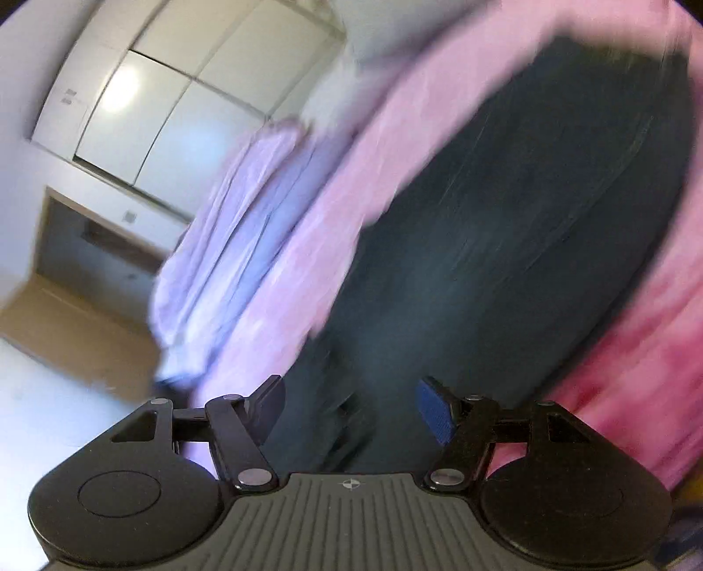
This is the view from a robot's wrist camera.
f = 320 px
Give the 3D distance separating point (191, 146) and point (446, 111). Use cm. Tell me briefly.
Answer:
The Euclidean distance from point (191, 146) to point (446, 111) measures 204.2 cm.
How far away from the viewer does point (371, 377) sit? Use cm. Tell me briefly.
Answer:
From where the picture was taken, point (371, 377) is about 27.4 cm away.
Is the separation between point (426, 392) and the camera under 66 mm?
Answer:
no
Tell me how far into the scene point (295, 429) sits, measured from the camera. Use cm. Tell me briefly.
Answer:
Relative to the camera, point (295, 429) sits at a depth of 34.3 cm.
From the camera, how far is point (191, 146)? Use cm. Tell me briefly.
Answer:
In camera coordinates, point (191, 146) has a depth of 186.6 cm.
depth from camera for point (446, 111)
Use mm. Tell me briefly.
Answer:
Point (446, 111) appears at a camera distance of 434 mm.
